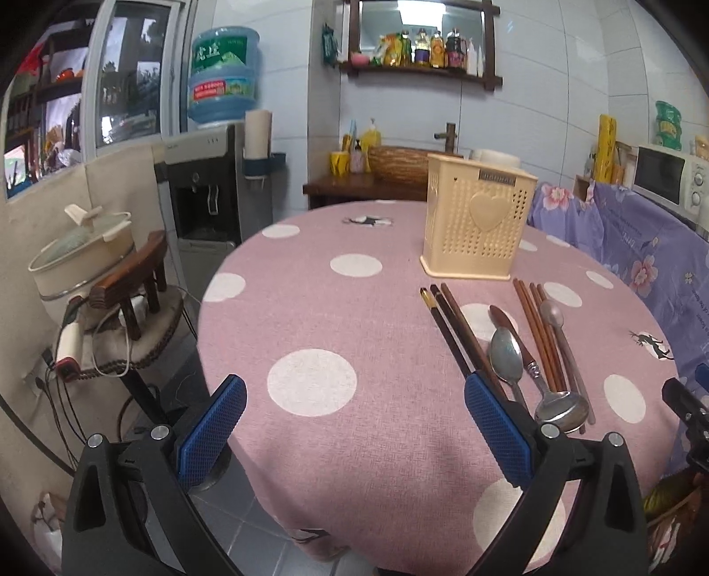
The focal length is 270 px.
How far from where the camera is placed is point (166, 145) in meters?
0.686

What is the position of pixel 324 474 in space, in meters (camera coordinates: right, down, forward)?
(-0.019, 0.108, 0.139)

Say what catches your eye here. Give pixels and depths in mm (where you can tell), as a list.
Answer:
- cream perforated utensil holder (477, 226): 308 mm
- wooden sideboard (368, 186): 899 mm
- wooden-handled spoon (556, 406): 160 mm
- pot (80, 253)
- stool (133, 284): 328 mm
- water dispenser (208, 186)

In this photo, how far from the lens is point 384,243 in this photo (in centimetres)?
44.3

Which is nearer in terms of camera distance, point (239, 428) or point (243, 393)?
point (243, 393)

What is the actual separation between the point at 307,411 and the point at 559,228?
96.5cm

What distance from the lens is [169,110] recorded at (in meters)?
0.683

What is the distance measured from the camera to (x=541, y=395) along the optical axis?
18.3 cm

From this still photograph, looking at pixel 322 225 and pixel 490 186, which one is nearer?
pixel 490 186

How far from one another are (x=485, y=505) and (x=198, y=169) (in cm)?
102.9

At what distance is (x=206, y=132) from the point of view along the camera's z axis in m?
0.653

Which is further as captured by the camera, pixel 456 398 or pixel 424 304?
pixel 424 304

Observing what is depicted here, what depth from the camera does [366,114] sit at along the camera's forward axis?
3.648ft

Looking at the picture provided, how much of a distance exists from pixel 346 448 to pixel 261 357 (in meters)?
0.110

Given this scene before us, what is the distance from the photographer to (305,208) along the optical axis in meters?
1.039

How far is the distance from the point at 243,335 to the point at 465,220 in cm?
28.1

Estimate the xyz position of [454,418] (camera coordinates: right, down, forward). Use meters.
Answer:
(0.071, 0.088, 0.173)

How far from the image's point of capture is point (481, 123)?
3.312ft
